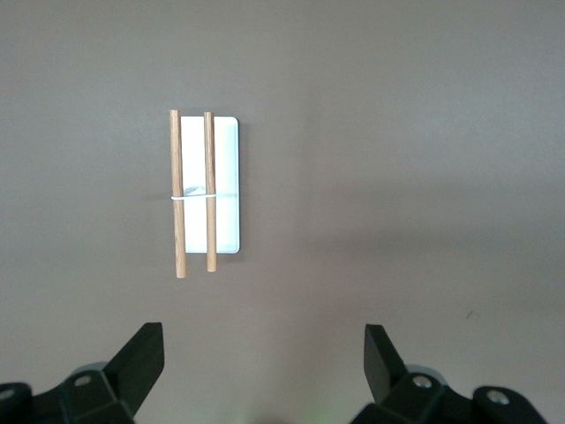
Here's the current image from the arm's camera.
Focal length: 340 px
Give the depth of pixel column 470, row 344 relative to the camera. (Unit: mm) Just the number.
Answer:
671
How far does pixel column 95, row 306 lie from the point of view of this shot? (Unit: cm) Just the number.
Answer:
64.7
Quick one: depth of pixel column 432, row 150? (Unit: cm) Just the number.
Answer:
60.5
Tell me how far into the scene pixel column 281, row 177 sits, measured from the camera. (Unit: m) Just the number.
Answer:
0.609
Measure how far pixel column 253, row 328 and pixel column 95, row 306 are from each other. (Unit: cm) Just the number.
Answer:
30.4
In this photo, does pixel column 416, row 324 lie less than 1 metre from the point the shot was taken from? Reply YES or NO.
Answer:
YES.
